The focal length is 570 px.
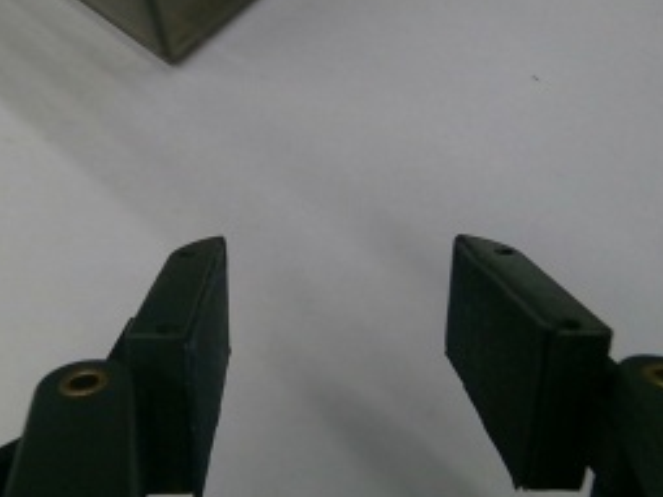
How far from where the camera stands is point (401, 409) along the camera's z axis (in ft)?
0.471

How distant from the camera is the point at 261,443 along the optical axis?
0.139 metres

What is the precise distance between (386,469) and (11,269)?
0.117 metres

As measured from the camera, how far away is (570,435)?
0.250 feet

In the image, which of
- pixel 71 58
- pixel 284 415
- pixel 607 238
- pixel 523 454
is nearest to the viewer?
pixel 523 454

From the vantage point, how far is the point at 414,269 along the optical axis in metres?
0.159

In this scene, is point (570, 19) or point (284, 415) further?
point (570, 19)

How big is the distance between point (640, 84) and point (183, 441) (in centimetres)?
18.3

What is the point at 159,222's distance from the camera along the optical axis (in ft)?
0.535

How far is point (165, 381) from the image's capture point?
7.0 cm

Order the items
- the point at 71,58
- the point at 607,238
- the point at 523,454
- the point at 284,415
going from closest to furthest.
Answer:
1. the point at 523,454
2. the point at 284,415
3. the point at 607,238
4. the point at 71,58

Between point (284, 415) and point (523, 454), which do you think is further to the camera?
point (284, 415)

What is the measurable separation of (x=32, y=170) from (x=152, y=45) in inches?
2.23

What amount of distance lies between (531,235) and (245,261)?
3.20 inches

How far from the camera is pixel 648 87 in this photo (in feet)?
0.616

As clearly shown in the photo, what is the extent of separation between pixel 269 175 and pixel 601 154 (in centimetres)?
10.1

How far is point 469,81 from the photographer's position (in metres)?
0.187

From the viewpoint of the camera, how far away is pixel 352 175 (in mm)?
171

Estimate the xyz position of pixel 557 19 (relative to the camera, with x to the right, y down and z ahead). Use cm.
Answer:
(7.8, -7.9, 19.9)

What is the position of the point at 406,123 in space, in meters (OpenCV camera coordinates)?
(0.023, -0.039, 0.179)

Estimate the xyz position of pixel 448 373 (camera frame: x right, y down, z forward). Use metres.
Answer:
(0.030, 0.032, 0.148)

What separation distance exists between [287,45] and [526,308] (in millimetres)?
143

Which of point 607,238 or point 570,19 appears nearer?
point 607,238
